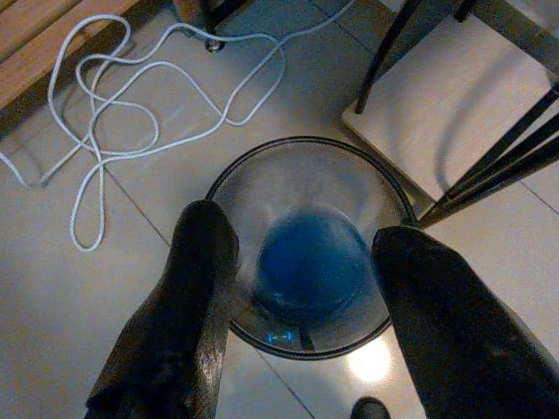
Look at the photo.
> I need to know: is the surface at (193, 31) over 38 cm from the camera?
Yes.
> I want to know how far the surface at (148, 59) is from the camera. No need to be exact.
72 cm.
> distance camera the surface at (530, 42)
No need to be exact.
63 cm.
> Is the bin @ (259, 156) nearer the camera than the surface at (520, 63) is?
Yes.
